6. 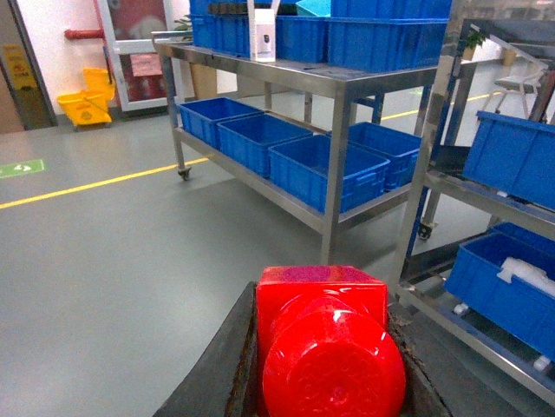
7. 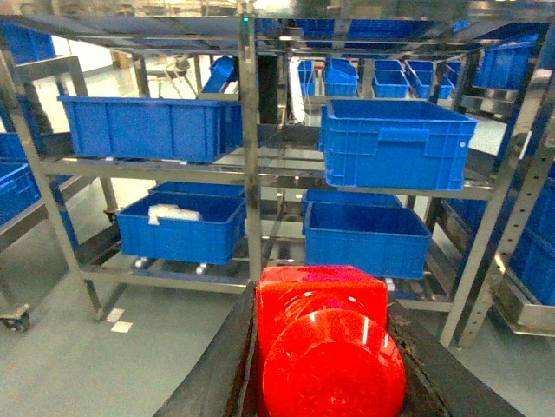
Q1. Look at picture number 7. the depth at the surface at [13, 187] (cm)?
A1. 130.3 centimetres

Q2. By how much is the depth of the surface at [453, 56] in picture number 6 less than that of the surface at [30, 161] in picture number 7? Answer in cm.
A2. 19.9 centimetres

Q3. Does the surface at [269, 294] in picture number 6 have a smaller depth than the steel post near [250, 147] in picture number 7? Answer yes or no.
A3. Yes

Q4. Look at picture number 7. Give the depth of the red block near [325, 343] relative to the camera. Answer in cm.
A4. 6.5 centimetres

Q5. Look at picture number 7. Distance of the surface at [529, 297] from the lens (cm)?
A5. 103.3 centimetres

